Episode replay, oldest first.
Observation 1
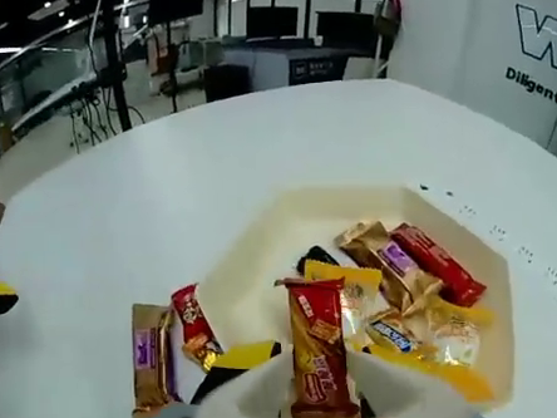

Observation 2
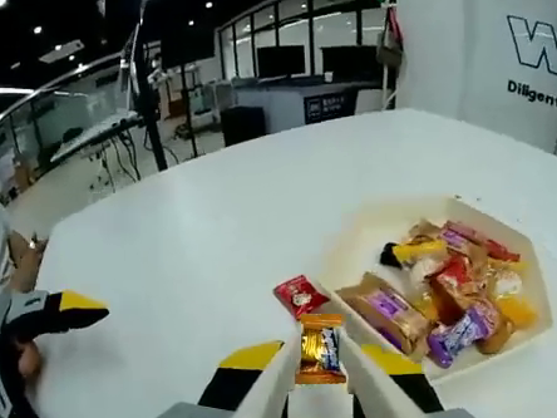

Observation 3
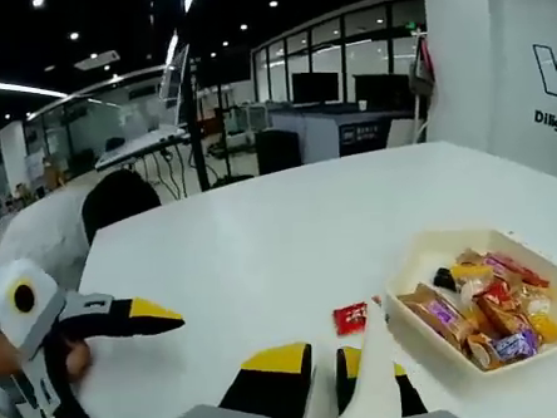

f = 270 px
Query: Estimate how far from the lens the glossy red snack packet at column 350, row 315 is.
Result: 0.220 meters
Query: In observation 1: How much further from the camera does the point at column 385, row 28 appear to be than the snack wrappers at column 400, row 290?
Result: 1.635 meters
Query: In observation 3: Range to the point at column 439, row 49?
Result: 1.804 meters
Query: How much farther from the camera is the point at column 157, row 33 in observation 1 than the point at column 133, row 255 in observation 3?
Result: 2.829 meters
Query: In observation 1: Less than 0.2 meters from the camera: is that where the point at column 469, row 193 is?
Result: no
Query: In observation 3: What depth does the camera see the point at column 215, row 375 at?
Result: 0.186 meters
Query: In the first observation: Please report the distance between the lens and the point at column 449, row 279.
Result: 0.157 meters
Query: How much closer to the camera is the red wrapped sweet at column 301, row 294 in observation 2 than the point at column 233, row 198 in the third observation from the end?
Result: 0.071 meters
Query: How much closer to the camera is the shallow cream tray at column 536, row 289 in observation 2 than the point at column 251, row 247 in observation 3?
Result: 0.226 meters
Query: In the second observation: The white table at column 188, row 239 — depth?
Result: 0.316 meters
